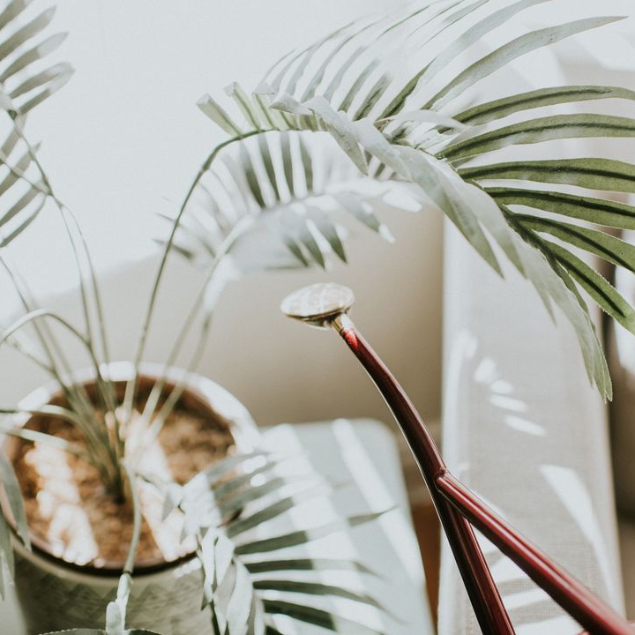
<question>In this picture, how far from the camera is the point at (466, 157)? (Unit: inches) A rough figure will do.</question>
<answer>Estimated at 23 inches.</answer>
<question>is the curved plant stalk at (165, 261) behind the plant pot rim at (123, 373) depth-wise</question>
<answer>No</answer>
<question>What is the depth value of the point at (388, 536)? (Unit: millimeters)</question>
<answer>The point at (388, 536) sits about 930 millimeters away.</answer>
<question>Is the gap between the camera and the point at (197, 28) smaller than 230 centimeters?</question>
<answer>Yes</answer>
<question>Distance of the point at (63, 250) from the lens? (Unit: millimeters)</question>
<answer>Maybe 1001 millimeters.</answer>
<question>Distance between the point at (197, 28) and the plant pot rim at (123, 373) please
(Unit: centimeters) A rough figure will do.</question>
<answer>34 centimeters or so.</answer>
